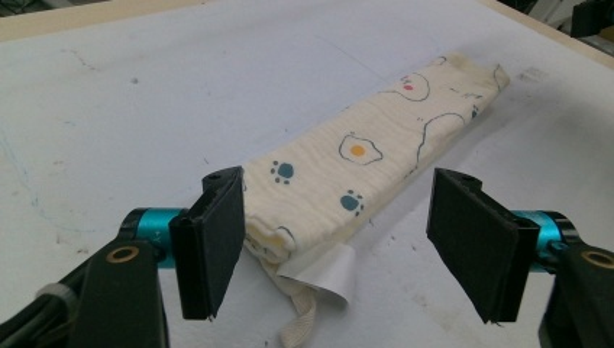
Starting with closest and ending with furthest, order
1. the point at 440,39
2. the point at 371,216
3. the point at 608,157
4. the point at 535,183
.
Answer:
1. the point at 371,216
2. the point at 535,183
3. the point at 608,157
4. the point at 440,39

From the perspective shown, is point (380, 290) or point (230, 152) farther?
point (230, 152)

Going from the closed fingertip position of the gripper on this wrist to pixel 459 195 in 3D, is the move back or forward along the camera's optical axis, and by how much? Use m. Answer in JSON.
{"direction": "back", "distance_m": 0.030}

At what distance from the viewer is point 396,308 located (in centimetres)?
17.2

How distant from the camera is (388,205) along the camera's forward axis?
0.216 meters

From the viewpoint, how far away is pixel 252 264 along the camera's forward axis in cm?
17.4

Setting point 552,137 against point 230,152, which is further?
point 552,137

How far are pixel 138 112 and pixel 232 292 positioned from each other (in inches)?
5.95

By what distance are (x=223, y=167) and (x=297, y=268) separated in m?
0.089

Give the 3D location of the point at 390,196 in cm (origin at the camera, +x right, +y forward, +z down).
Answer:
(5.8, 21.8, 1.5)

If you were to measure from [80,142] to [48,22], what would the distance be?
15.9 centimetres

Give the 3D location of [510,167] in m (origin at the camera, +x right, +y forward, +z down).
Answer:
(0.171, 0.263, -0.006)

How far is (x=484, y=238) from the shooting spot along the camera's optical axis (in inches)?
2.91

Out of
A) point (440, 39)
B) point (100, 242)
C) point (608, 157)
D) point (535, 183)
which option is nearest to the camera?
point (100, 242)

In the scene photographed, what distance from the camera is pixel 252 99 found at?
25.9 cm

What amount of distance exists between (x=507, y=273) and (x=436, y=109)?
0.693 ft

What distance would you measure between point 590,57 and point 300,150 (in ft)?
1.597

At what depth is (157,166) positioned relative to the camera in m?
0.203

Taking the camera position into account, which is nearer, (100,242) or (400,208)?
(100,242)

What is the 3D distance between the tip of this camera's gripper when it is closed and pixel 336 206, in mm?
64

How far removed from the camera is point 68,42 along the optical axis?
265 mm

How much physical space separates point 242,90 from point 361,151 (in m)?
0.118

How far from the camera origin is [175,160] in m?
0.208

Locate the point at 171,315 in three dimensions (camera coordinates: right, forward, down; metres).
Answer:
(-0.066, 0.152, 0.068)

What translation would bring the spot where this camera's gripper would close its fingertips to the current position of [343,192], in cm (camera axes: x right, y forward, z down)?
(1.2, 7.1, 0.3)

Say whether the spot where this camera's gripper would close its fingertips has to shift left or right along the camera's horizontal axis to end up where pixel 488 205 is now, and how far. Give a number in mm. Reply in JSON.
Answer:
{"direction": "right", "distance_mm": 34}

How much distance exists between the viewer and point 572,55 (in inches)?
17.02
